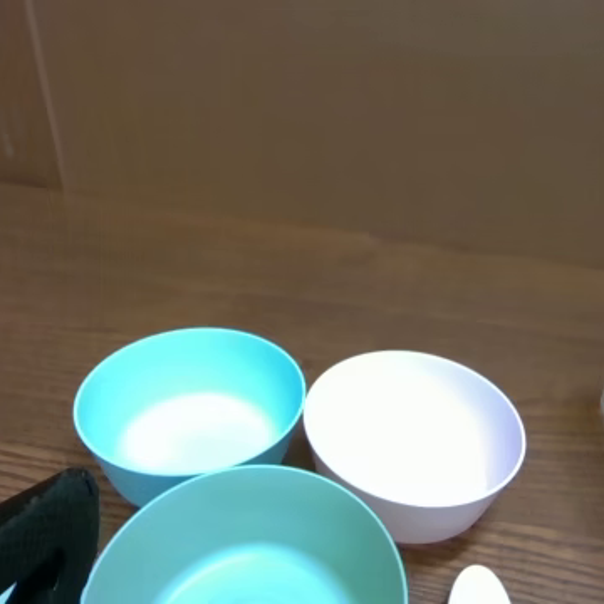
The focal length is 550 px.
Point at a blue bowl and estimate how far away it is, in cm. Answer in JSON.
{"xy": [188, 401], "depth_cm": 34.7}
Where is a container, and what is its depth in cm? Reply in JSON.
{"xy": [415, 435], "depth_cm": 34.2}
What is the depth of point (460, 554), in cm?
27.7
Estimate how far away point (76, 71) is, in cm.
57.0
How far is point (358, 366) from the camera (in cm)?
33.4
